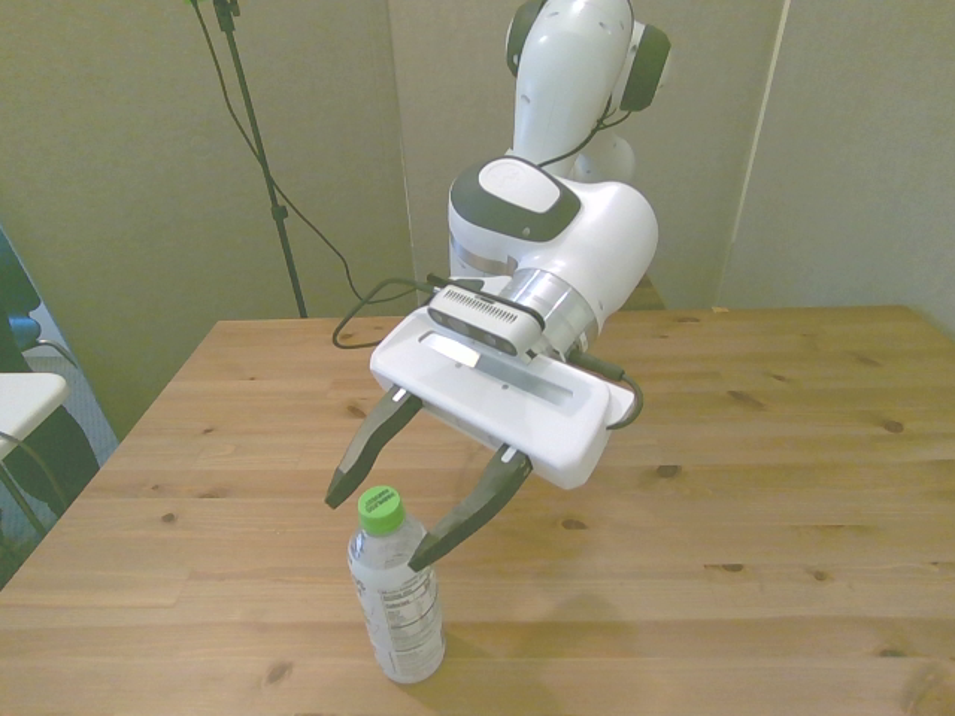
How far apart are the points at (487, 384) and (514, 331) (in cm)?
4.4
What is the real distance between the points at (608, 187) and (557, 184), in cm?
5.8
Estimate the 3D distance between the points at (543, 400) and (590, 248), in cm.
13.3
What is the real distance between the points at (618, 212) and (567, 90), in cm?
19.1
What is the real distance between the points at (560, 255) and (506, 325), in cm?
7.3
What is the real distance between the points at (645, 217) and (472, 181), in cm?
14.5
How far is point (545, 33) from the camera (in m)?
0.575
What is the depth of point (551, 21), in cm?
57.7
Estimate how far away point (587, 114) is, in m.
0.613
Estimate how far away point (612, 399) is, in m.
0.392
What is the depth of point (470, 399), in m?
0.414
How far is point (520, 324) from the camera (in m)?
0.425
